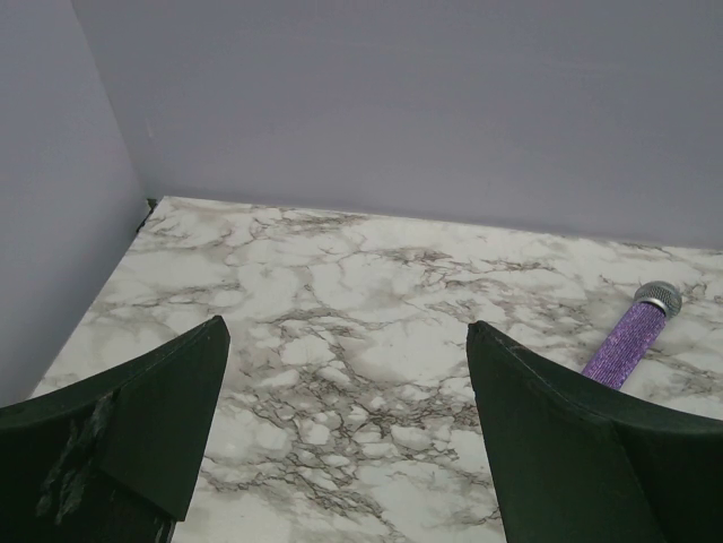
Is the point at (87, 167) at less than 200 millimeters from the camera? Answer yes or no. Answer: no
What's the spatial distance between the point at (62, 221) and the point at (17, 455)? Report lengths in millimetres. Answer: 557 millimeters
Need depth of the point at (62, 221) from the camera. Report lengths in millimetres. Answer: 516 millimeters
whats closer to the camera the point at (393, 460) or the point at (529, 507) Answer: the point at (529, 507)
